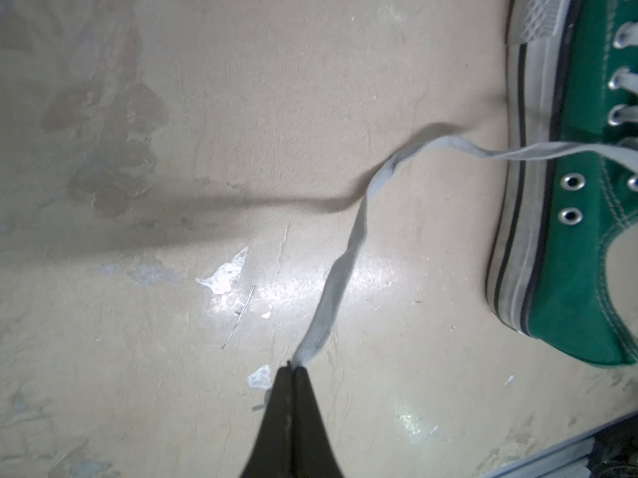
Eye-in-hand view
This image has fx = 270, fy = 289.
Pixel (477, 423) appears at a camera distance of 261mm.
Pixel (217, 298) appears at a camera distance of 145mm.
Pixel (503, 386) appears at a camera distance of 258mm.
Pixel (491, 433) appears at a camera distance of 274mm.
Pixel (528, 49) appears at a camera distance of 151mm.
Pixel (301, 283) appears at a camera distance of 160mm.
Pixel (261, 104) sits 125mm from the camera.
